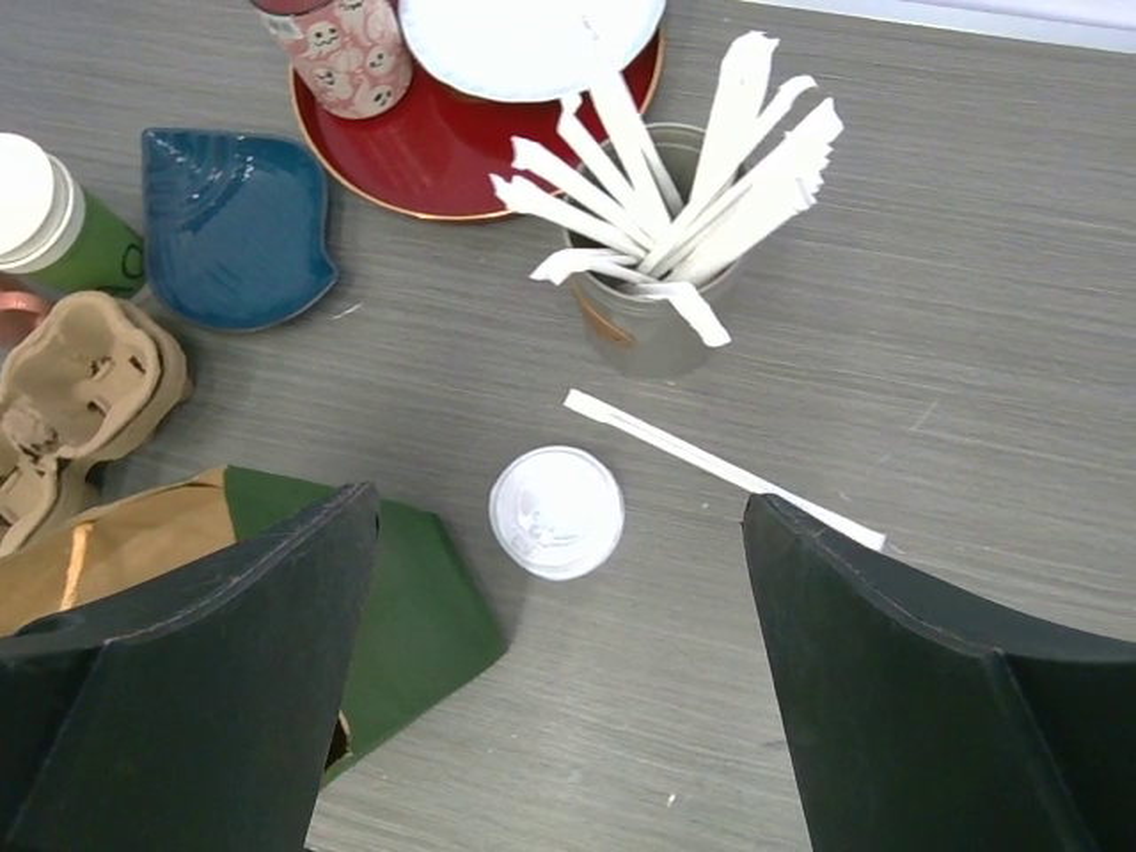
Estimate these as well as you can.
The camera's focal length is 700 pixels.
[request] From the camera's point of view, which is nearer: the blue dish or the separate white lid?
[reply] separate white lid
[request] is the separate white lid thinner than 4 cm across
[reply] No
